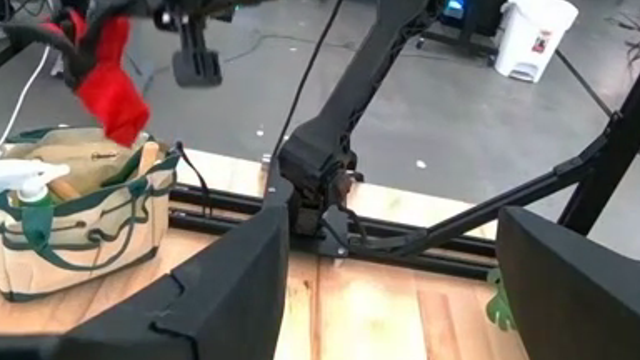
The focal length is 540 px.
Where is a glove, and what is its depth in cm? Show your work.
Pixel: (94, 50)
Opposite edges: (67, 84), (128, 25)
Size in pixels = sqrt((128 - 67)^2 + (84 - 25)^2) = 85 px
Actual size ≈ 8.5 cm
Distance = focal length * actual size / size in pixels = 540 * 8.5 / 85 = 54.0 cm
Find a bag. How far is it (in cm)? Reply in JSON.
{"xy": [55, 245], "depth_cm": 53.0}
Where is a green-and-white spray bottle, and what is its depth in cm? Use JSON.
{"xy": [19, 175], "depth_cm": 51.9}
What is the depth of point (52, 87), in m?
2.464
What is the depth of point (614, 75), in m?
4.621
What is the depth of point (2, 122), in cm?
216.6
